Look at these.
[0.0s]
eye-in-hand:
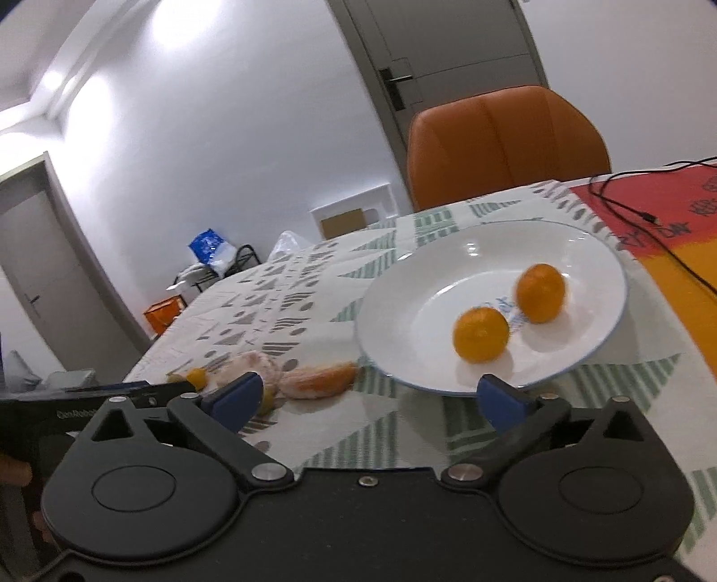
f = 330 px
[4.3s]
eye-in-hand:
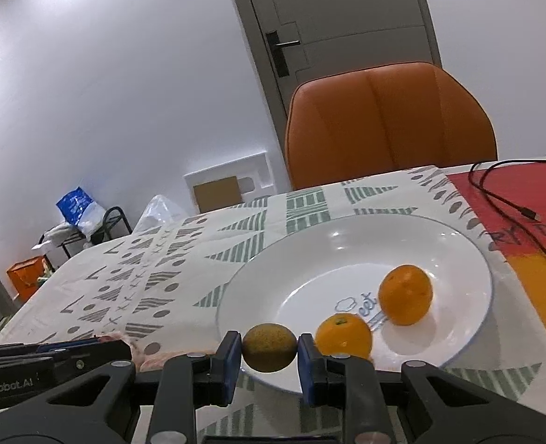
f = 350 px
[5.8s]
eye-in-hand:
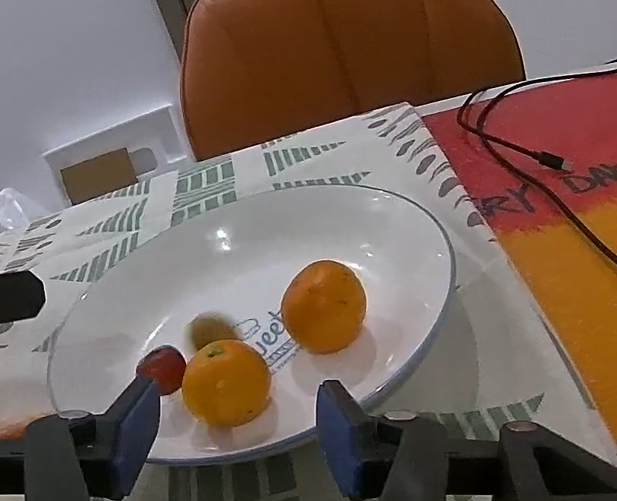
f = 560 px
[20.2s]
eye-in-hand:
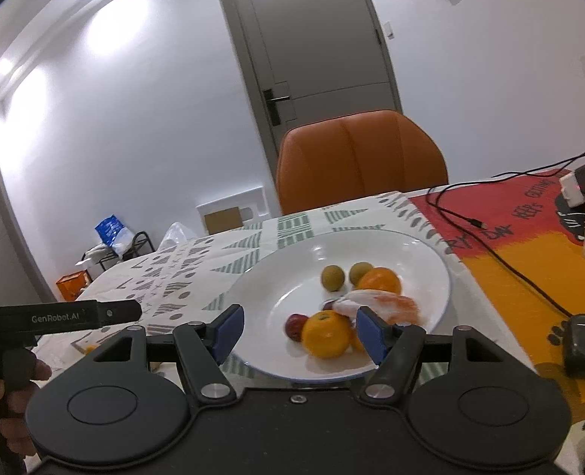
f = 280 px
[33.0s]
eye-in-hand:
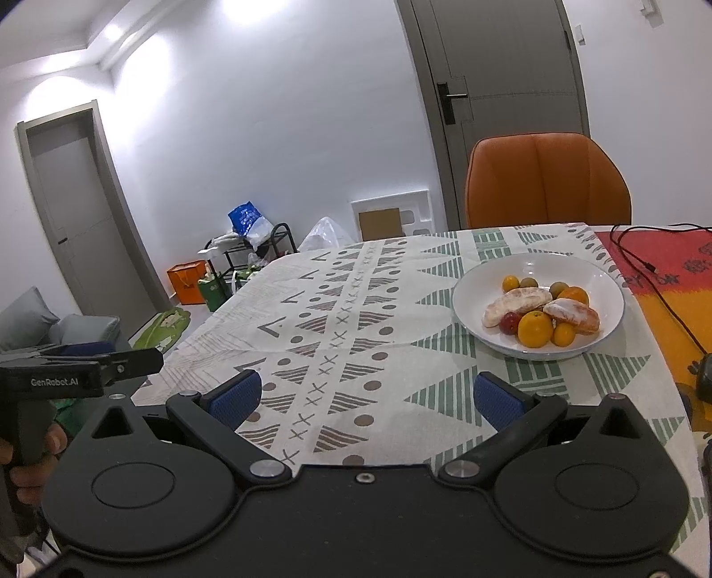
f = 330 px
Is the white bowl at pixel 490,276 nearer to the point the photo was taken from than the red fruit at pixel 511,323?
nope
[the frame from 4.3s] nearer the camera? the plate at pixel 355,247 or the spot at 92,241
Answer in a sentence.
That would be the plate at pixel 355,247.
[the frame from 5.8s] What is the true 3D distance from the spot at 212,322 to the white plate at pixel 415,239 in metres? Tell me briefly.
About 0.108 m.
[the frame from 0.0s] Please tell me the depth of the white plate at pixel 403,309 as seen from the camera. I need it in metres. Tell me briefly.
Looks like 0.283 m.
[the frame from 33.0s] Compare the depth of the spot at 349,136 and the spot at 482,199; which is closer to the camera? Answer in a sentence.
Pretty sure it's the spot at 482,199.
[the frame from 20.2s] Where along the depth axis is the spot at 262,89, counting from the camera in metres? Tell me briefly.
About 1.480 m.
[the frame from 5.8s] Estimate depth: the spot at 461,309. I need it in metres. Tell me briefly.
Approximately 0.261 m.
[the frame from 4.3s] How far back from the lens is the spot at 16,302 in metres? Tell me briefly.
Close to 2.216 m.
